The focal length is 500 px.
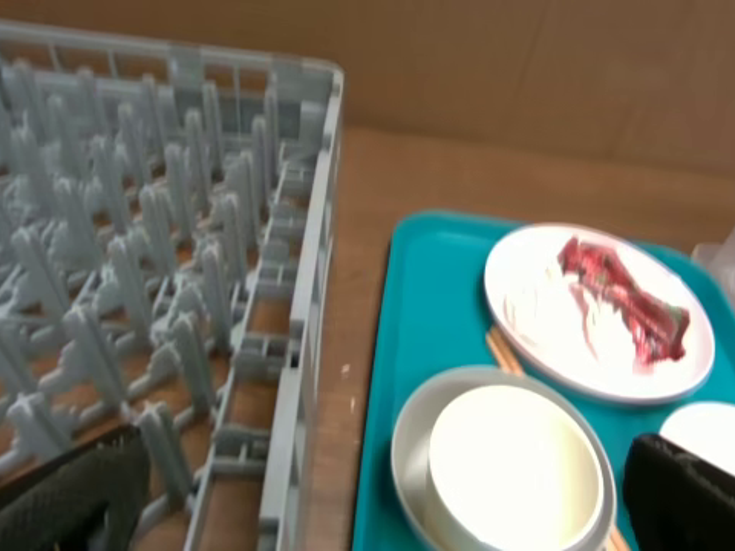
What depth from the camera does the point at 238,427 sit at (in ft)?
0.917

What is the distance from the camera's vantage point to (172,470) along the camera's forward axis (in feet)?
0.785

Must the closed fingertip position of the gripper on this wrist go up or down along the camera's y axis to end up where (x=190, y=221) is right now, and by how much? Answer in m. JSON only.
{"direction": "up", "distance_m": 0.078}

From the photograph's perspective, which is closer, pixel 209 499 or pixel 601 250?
pixel 209 499

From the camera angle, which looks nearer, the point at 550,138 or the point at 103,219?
the point at 103,219

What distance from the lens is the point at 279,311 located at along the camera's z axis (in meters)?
0.380

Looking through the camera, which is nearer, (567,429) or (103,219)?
(567,429)

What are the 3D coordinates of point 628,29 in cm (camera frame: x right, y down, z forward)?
(27.7, -26.1, 51.3)

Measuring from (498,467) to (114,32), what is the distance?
0.583 meters

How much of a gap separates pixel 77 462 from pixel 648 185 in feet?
2.147

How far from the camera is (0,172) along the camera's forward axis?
0.450m

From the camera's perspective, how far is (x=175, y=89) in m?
0.482

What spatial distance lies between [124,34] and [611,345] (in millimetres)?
576

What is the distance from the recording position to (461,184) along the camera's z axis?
543 millimetres

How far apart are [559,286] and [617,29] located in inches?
12.17

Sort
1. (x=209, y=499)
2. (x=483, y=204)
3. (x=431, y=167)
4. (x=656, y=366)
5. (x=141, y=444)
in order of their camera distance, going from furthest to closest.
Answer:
(x=431, y=167), (x=483, y=204), (x=656, y=366), (x=209, y=499), (x=141, y=444)

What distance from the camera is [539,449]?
0.225 metres

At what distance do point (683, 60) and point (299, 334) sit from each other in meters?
0.546

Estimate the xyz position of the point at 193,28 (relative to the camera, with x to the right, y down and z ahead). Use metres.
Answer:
(-0.185, -0.264, 0.538)

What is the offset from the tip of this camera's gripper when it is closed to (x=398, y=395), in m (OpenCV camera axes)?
(0.018, 0.048, 0.244)

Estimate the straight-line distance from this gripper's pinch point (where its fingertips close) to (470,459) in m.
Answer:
0.138

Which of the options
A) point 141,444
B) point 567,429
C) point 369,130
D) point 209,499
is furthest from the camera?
point 369,130

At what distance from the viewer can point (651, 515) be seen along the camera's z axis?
0.277 feet

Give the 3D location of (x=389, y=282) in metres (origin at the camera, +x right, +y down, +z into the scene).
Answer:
(0.018, 0.006, 0.398)

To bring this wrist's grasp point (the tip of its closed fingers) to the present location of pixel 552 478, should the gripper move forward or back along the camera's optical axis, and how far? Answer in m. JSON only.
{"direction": "forward", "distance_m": 0.121}

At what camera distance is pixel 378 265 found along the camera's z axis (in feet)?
1.421

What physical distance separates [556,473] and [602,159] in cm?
51.6
